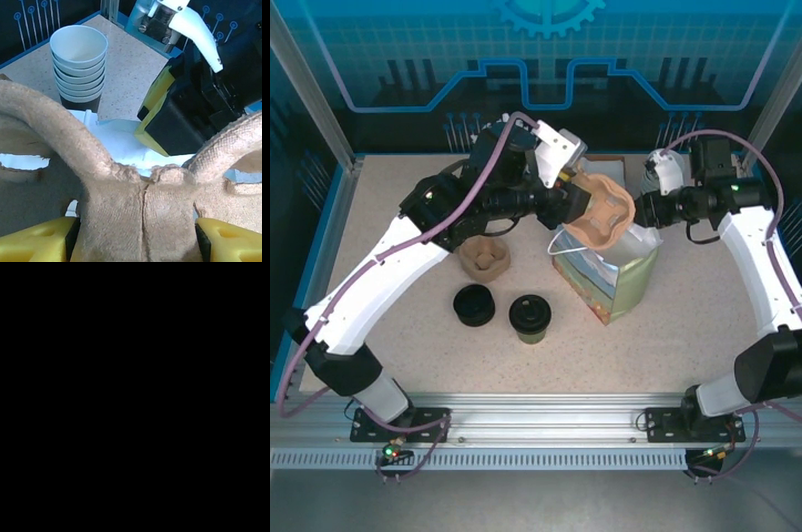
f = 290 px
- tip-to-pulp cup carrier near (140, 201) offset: Right by 0 inches, up by 1 inch and back by 1 inch.
